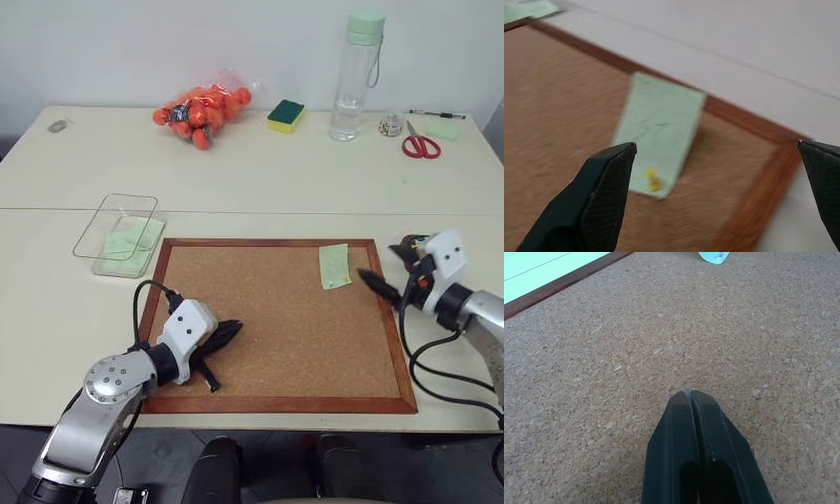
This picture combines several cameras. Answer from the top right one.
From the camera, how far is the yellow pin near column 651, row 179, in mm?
151
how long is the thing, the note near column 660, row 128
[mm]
72
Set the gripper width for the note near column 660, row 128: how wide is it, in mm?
49
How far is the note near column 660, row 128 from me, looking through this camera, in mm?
158
